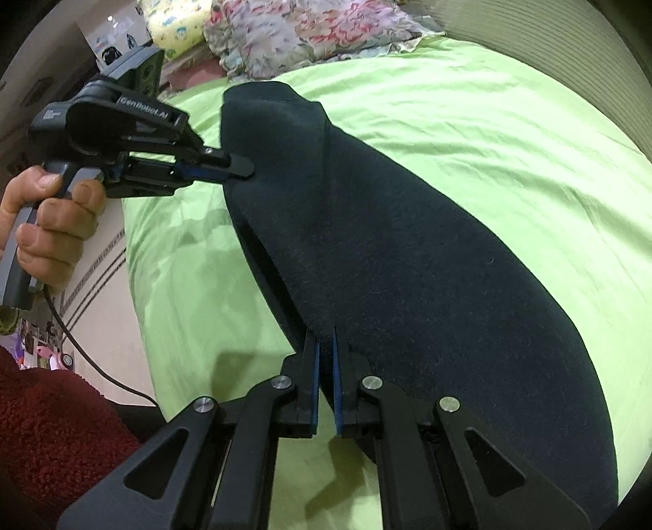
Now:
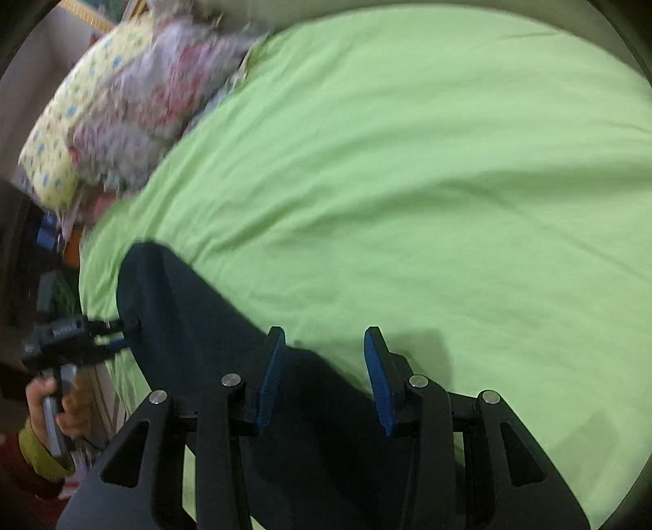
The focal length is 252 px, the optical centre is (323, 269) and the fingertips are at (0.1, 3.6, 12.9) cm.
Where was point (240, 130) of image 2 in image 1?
[411, 83]
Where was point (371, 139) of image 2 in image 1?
[526, 144]
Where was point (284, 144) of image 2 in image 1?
[464, 113]
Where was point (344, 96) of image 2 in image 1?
[510, 112]
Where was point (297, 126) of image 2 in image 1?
[474, 109]
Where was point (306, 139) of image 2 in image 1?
[482, 119]
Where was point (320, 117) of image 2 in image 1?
[493, 113]
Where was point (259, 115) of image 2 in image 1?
[436, 83]
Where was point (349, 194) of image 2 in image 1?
[512, 165]
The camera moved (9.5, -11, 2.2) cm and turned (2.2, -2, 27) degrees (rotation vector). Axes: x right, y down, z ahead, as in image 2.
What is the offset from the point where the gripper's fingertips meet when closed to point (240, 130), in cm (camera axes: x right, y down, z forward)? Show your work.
Match in image 1: (411, 83)
Lens distortion: too large to triangulate
Depth by eye ~ 22.6 cm
Right of the camera ~ -8.8 cm
Down from the camera ~ -14.6 cm
From the fingertips = (right, down, depth) - fingertips = (-8.8, -14.6, 22.6) - (0.1, 3.6, 12.9) = (-8.9, -18.2, 9.7) cm
Between the fingers? no
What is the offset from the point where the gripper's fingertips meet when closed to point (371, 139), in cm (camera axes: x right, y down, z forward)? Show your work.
Match in image 1: (526, 144)
Lens distortion: too large to triangulate
Depth by eye ~ 13.6 cm
Right of the camera ~ 2.8 cm
Down from the camera ~ -7.9 cm
From the fingertips = (right, down, depth) - fingertips = (2.8, -7.9, 13.6) - (0.1, 3.6, 12.9) = (2.7, -11.5, 0.7) cm
Between the fingers? no
